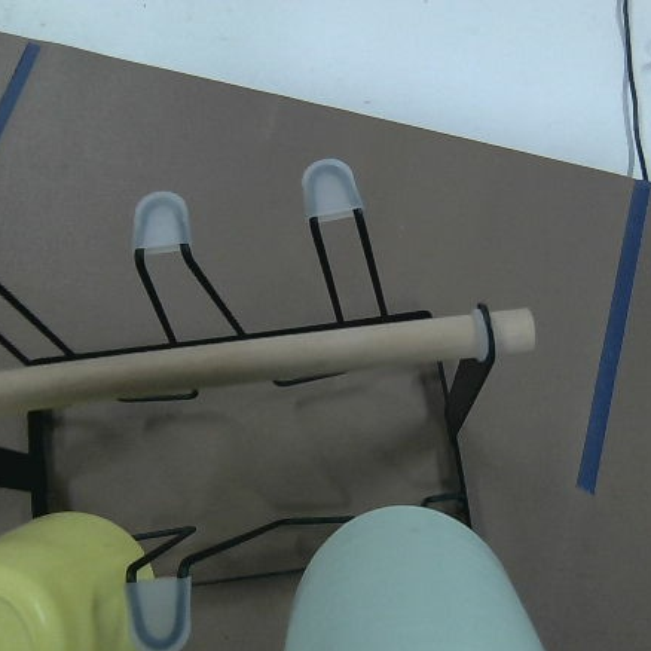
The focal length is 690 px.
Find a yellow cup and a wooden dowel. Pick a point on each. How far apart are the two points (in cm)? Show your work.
Yellow cup: at (18, 627), depth ≈ 21.3 cm
Wooden dowel: at (448, 338), depth ≈ 21.2 cm
Gap across the image ≈ 16.0 cm
Depth gap = 21.3 - 21.2 = 0.1 cm
Total distance = √(gap across the image² + depth gap²) = √(16.0² + 0.1²) = 16.0 cm
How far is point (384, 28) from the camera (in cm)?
56.5
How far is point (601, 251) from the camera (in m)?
0.411
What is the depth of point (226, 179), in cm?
42.7
